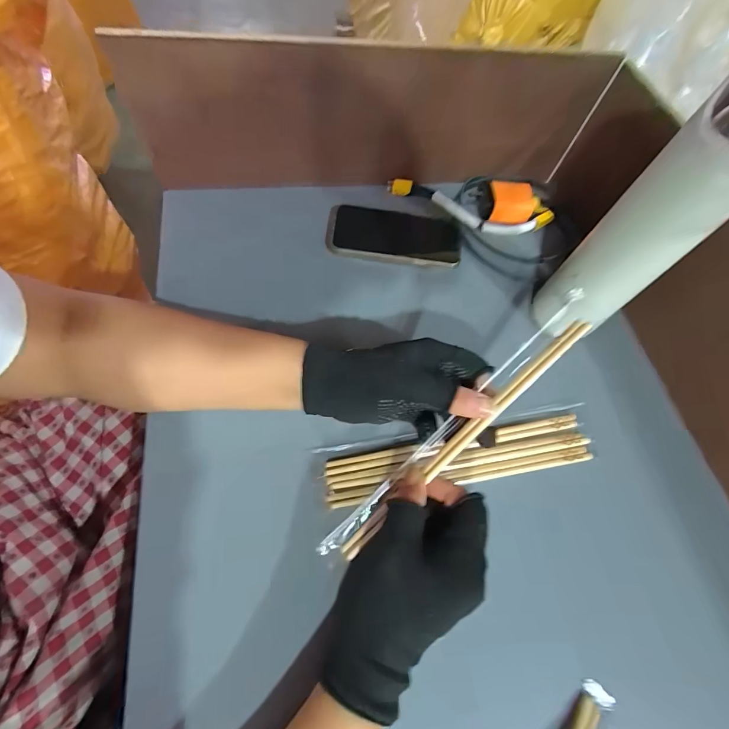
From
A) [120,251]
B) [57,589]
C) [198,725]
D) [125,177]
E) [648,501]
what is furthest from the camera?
[125,177]

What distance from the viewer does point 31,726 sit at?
10.44 inches

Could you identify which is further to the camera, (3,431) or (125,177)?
(125,177)

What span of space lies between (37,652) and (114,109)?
1310 millimetres

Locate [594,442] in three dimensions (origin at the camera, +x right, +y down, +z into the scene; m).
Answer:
(0.234, 0.079, 0.380)

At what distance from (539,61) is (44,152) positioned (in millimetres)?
524

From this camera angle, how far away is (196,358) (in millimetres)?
278

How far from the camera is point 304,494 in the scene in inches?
11.90

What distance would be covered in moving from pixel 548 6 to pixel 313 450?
3.252 ft

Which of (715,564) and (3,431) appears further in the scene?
(3,431)

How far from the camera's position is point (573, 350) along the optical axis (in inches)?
15.08

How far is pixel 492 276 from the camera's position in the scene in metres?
0.43

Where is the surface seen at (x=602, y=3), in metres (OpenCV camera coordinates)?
(0.434, -0.657, 0.681)

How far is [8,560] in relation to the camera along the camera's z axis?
11.63 inches

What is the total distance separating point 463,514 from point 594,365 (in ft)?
0.76

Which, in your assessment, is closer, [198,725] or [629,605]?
[198,725]

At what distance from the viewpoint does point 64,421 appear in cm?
37.4

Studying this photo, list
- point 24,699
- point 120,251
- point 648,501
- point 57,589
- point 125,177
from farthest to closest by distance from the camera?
point 125,177 → point 120,251 → point 648,501 → point 57,589 → point 24,699

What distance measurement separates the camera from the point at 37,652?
28.1 cm

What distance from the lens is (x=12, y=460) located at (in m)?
0.34

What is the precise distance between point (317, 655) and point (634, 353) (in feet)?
1.22

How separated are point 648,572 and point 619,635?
6.0cm

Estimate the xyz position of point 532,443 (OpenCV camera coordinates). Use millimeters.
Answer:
(153, 72, 341)
